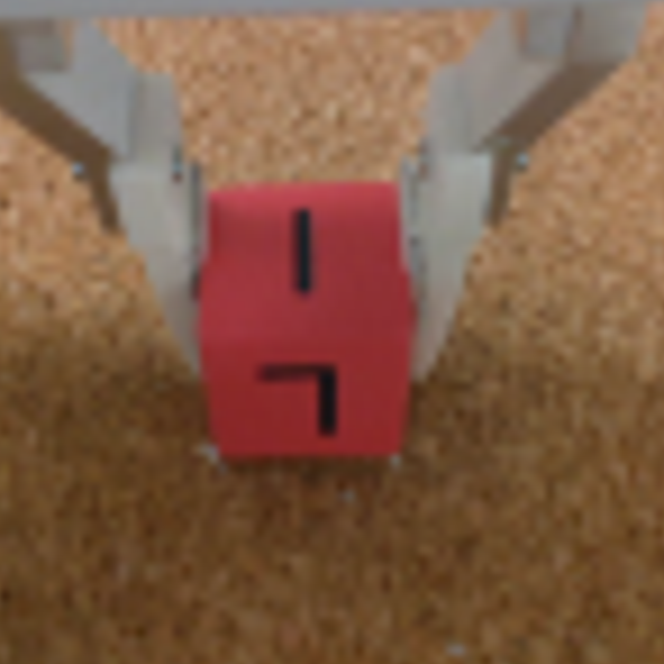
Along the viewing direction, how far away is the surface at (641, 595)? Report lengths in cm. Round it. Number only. 16
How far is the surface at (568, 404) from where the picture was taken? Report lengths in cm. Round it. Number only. 18
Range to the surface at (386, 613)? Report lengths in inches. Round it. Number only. 6
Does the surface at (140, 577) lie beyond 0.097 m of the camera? yep
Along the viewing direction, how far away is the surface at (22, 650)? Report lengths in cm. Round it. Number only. 15
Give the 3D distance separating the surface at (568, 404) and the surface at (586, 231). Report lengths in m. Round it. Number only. 0.05
